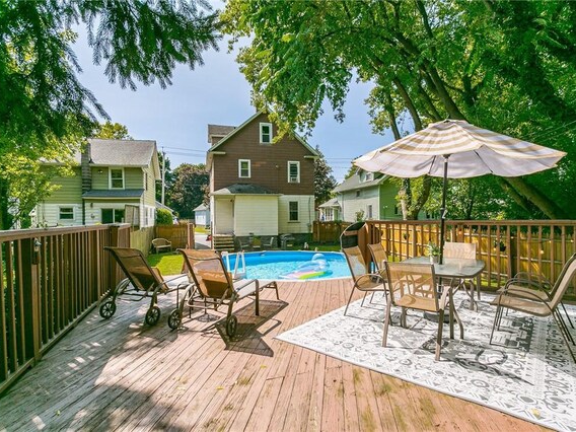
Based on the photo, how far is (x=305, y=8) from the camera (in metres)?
6.38

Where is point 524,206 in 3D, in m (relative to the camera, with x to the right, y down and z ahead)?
(8.08, -0.33, 9.63)

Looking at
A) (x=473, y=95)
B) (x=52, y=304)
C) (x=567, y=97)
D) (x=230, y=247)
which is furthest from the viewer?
(x=230, y=247)

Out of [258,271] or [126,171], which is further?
[126,171]

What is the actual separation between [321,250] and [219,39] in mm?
12518

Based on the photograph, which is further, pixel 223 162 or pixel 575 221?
pixel 223 162

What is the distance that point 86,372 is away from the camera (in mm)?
2884

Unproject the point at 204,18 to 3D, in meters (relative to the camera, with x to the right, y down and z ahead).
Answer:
(-0.82, -1.93, 2.82)

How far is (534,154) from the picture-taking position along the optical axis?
10.4ft

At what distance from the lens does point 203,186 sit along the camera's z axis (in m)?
50.1

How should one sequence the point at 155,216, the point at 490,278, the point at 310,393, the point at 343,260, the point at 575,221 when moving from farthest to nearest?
the point at 155,216
the point at 343,260
the point at 490,278
the point at 575,221
the point at 310,393

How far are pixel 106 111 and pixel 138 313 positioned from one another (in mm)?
3245

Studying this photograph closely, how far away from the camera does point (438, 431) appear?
2.01 metres

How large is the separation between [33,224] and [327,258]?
14610 millimetres

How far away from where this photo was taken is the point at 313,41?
6.76m

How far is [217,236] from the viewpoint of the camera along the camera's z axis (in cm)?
1645

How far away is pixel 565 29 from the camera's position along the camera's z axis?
7047 mm

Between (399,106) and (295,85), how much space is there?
31.9ft

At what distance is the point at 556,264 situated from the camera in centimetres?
546

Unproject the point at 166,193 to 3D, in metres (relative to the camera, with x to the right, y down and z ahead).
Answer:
(-21.78, -4.11, 51.96)

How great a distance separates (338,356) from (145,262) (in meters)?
3.02

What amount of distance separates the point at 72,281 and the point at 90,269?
2.45ft

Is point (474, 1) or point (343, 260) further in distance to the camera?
point (343, 260)
